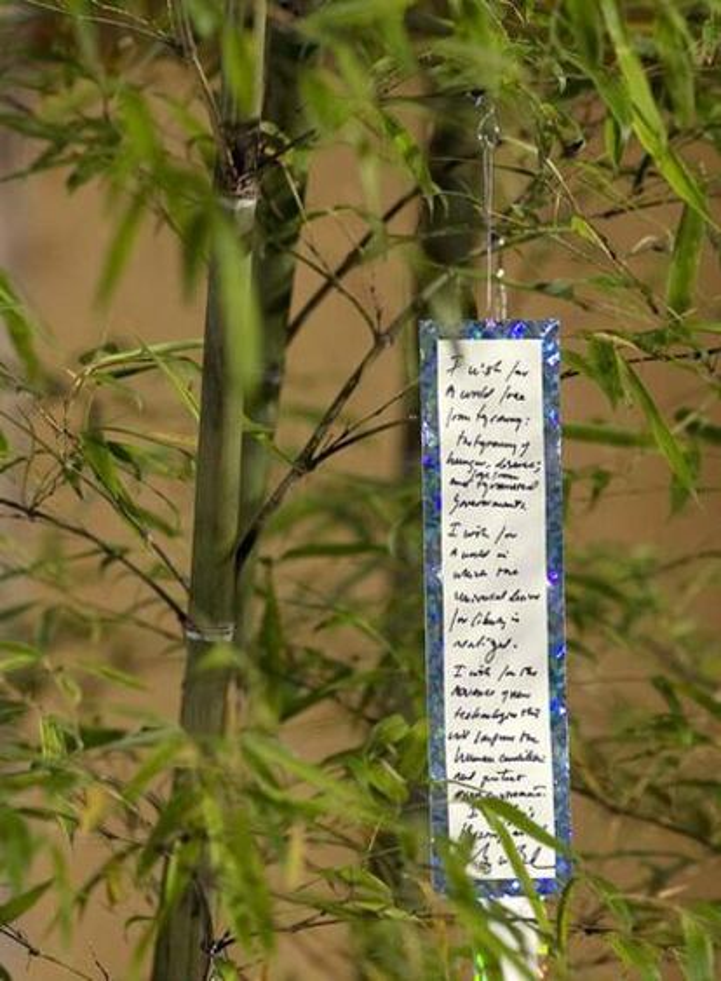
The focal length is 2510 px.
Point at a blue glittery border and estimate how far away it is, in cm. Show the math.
Position in the image: (436, 582)
Edges: (488, 321), (504, 891)
Span in the image = √((504 - 488)² + (891 - 321)²) = 570 px
Actual span ≈ 25.1 cm
Depth = focal length · actual span / span in the image = 2510 · 25.1 / 570 = 110.5 cm
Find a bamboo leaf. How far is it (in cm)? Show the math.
Position in the image: (659, 429)
Edges: (622, 359), (692, 488)
Span in the image = √((692 - 622)² + (488 - 359)²) = 147 px
Actual span ≈ 6.4 cm
Depth = focal length · actual span / span in the image = 2510 · 6.4 / 147 = 109.3 cm
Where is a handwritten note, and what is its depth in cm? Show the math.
Position in the image: (495, 591)
Edges: (485, 340), (500, 879)
Span in the image = √((500 - 485)² + (879 - 340)²) = 539 px
Actual span ≈ 23.6 cm
Depth = focal length · actual span / span in the image = 2510 · 23.6 / 539 = 109.9 cm
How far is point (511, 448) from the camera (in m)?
1.10
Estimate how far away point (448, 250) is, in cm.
130.3
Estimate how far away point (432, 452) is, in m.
1.09
